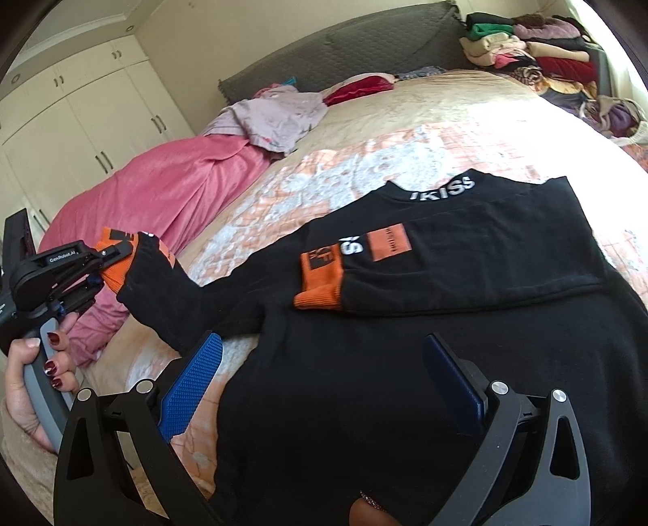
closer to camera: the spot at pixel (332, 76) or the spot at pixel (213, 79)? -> the spot at pixel (332, 76)
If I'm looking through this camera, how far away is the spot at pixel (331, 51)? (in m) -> 1.38 m
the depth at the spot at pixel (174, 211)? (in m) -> 0.54 m
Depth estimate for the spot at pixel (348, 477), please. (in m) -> 0.13 m
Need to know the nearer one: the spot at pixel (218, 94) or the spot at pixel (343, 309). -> the spot at pixel (343, 309)
